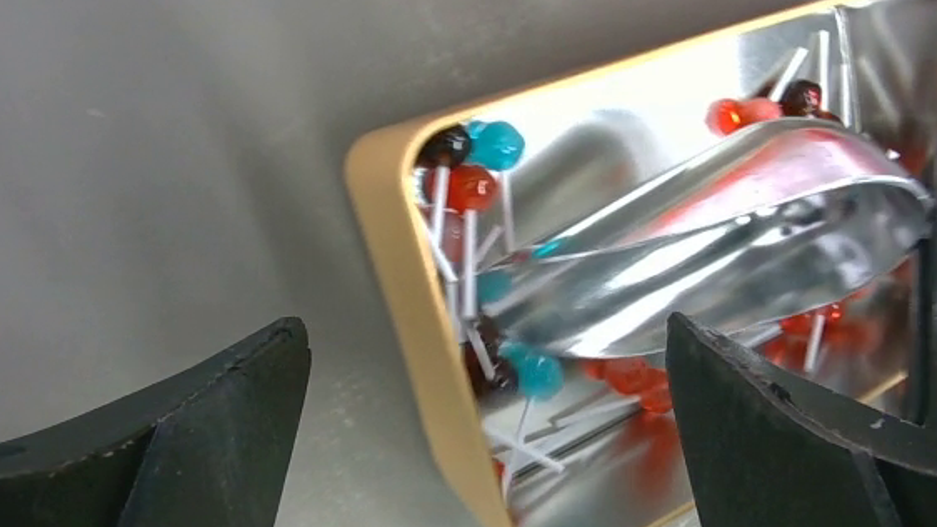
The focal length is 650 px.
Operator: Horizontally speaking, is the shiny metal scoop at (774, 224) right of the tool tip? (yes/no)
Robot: yes
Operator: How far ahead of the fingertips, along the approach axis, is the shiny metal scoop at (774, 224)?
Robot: 25 millimeters
